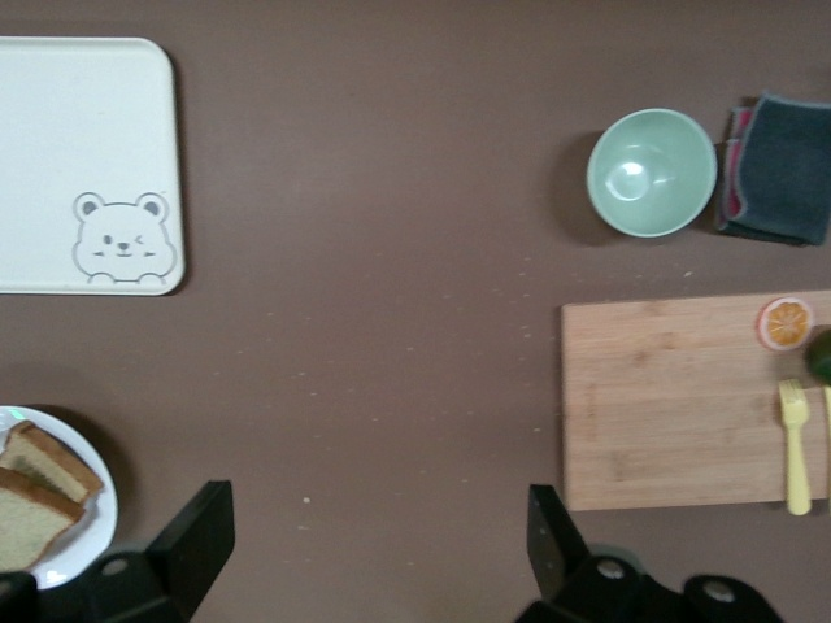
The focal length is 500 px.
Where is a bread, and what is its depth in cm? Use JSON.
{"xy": [33, 453], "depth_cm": 55.8}
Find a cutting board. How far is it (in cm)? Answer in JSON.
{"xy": [670, 396], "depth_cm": 54.9}
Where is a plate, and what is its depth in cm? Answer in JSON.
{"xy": [85, 541], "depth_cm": 58.6}
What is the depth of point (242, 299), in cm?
56.5
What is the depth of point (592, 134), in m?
0.527
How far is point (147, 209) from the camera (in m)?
0.549
